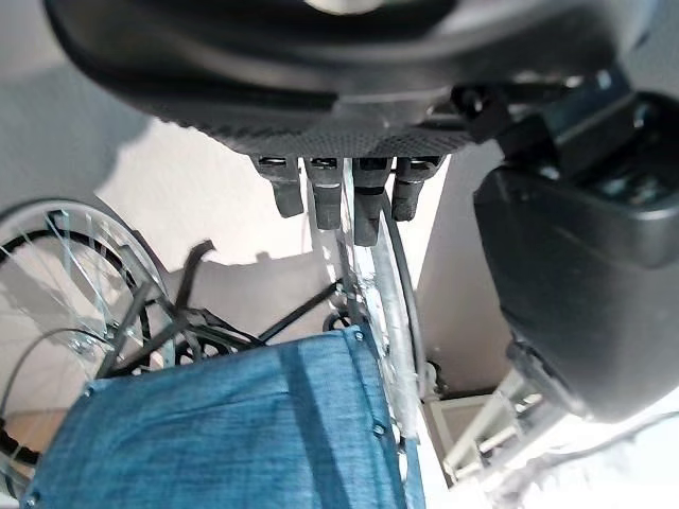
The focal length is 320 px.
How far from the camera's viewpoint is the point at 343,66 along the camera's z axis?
0.154 feet

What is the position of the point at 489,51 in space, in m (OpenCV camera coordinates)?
(0.019, -0.030, 0.046)

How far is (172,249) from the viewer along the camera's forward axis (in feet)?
2.518

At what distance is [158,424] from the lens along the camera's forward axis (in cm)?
45.7

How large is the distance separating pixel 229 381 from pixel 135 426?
0.457 feet

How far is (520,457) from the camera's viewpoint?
542 millimetres

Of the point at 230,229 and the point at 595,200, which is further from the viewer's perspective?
the point at 230,229

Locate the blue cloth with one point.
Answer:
(243,424)

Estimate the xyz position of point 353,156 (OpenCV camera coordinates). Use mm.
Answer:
(0, -30, 88)

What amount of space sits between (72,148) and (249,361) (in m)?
0.523

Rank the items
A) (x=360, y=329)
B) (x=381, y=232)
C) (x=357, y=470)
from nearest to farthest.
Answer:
(x=381, y=232) → (x=357, y=470) → (x=360, y=329)

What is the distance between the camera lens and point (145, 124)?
0.595 m

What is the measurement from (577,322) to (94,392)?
27.99 inches

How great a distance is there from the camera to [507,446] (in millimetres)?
573

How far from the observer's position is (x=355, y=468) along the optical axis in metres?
0.372

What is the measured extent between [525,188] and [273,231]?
0.763 m

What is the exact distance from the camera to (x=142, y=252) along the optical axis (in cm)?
75.5

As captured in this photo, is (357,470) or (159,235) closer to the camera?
(357,470)
